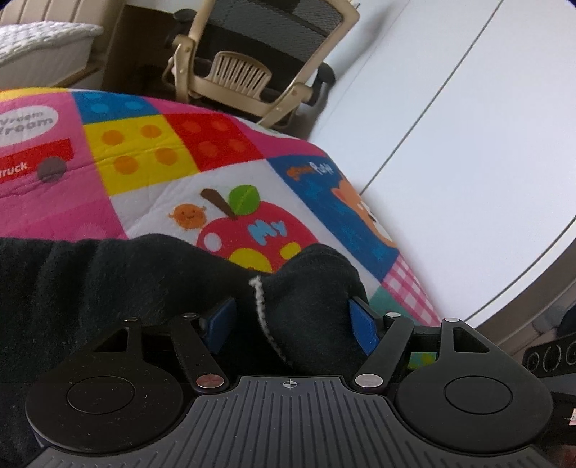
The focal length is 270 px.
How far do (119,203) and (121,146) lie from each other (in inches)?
2.71

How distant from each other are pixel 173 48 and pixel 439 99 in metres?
0.78

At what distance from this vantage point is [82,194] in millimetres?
159

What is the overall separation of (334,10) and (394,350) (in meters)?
0.88

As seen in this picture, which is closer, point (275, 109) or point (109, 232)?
point (109, 232)

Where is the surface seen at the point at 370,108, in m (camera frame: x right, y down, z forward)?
(0.213, -0.348, 0.640)

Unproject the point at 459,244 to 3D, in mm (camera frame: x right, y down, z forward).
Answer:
(266, 7, 368)

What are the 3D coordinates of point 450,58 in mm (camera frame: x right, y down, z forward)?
(344, -389, 407)

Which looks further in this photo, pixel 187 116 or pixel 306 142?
pixel 306 142

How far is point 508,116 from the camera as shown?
0.30 metres

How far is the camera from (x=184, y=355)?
0.235 ft

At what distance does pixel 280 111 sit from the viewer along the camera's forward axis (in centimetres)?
81.7

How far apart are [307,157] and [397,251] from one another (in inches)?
7.25

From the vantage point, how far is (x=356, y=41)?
2.523ft

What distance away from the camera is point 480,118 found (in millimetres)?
350

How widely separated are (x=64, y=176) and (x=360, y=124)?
0.69 meters

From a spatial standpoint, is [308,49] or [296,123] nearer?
[308,49]

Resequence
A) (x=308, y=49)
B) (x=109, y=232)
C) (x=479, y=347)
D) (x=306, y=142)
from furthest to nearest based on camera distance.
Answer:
(x=308, y=49) > (x=306, y=142) > (x=109, y=232) > (x=479, y=347)

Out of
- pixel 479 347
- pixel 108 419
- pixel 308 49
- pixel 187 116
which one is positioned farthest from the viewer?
pixel 308 49

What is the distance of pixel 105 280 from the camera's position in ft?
0.37

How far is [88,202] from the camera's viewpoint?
0.16 metres

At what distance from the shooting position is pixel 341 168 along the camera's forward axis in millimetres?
707

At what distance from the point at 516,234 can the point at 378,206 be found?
12.24 inches
